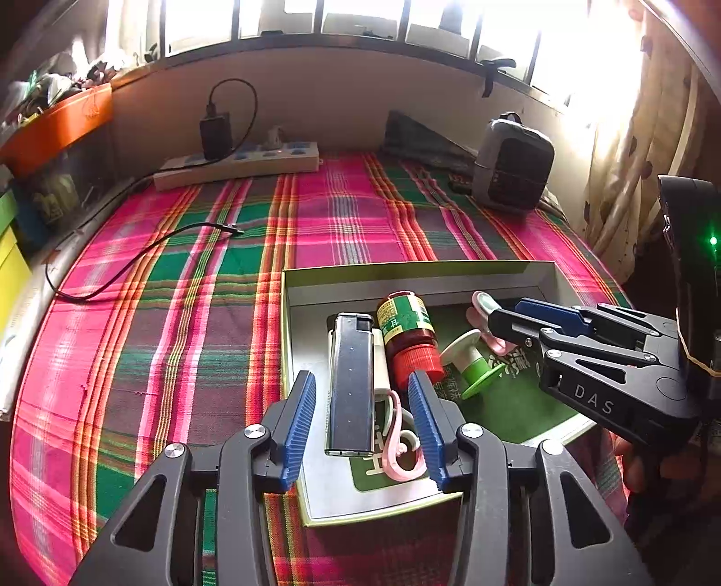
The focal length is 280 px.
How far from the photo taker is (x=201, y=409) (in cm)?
14.0

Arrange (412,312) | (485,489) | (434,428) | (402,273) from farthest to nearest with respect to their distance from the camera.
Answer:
1. (402,273)
2. (412,312)
3. (434,428)
4. (485,489)

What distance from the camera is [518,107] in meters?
0.39

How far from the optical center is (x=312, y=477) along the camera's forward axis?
124mm

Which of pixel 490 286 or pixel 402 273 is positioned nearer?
pixel 402 273

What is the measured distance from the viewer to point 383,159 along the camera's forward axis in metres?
0.43

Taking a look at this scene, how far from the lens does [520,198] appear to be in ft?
1.08

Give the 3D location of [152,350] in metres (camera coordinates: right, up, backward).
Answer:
(-0.150, -0.032, -0.159)

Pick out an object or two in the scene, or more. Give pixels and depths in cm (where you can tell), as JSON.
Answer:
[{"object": "shallow box", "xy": [289, 343]}, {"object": "red cap", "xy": [417, 363]}, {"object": "dark silver-edged lighter", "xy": [352, 383], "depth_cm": 13.3}, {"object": "black charger", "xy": [216, 131], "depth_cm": 29.7}, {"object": "loose black cable", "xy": [135, 257]}, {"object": "pink hook", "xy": [403, 446], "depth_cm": 12.5}]

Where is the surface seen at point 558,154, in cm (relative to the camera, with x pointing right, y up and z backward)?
(46.9, 35.8, -45.8)

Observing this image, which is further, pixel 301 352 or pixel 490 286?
pixel 490 286

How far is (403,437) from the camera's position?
0.13 metres

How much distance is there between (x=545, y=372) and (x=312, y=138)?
1.566ft

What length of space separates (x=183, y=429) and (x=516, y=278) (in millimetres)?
280

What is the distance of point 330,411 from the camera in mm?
124

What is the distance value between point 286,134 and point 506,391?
0.48 metres

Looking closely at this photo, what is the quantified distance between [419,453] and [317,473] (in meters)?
0.05

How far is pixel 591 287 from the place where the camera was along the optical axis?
271 mm
